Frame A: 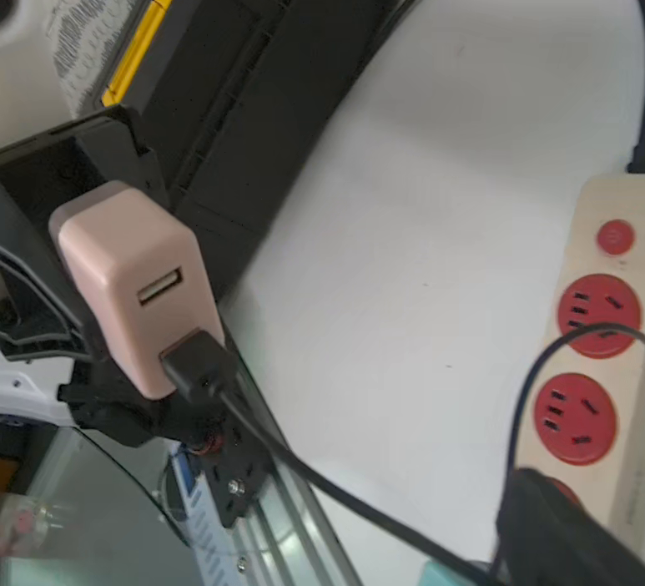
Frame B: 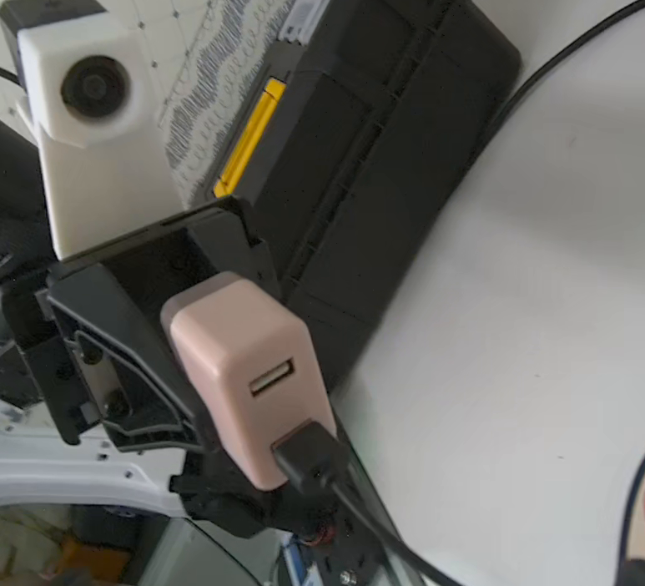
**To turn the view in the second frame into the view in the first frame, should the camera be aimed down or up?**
down

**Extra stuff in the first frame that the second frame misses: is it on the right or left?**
right

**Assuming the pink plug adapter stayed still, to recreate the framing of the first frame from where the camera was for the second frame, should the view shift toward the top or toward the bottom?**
toward the bottom

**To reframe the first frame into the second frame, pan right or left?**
left

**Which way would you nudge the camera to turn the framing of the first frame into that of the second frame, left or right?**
left

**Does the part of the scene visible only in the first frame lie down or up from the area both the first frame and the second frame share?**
down

